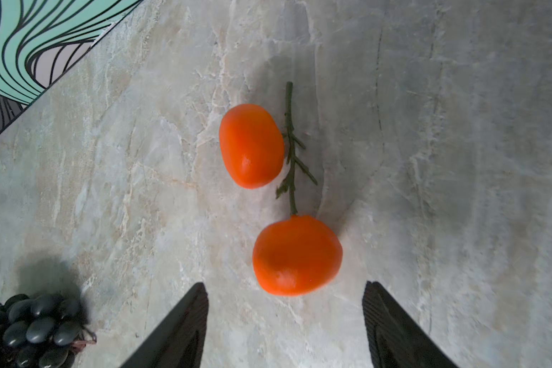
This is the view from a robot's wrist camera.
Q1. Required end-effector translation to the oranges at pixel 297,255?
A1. 7 mm to the right, 7 mm up, 12 mm forward.

